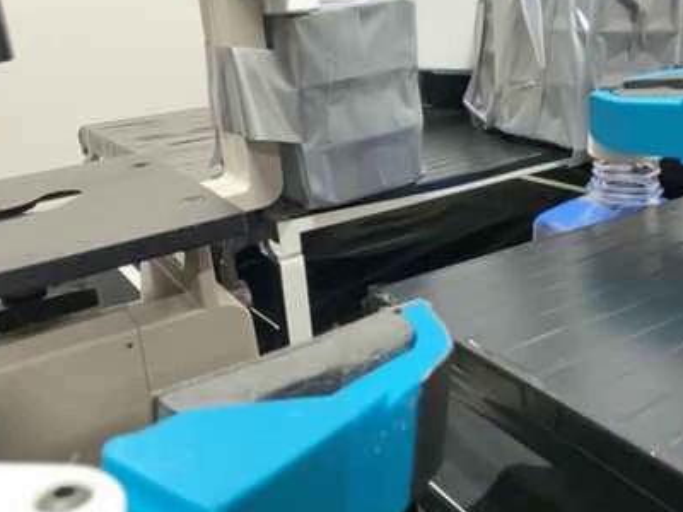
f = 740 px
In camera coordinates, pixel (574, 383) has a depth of 9.2 inches.
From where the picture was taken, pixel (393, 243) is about 33.4 inches away.
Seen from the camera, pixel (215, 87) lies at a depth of 16.4 inches.
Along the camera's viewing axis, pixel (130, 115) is 39.8 inches out.
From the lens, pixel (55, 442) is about 14.5 inches away.
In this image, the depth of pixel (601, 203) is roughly 16.0 inches.
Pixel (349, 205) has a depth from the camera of 17.2 inches.
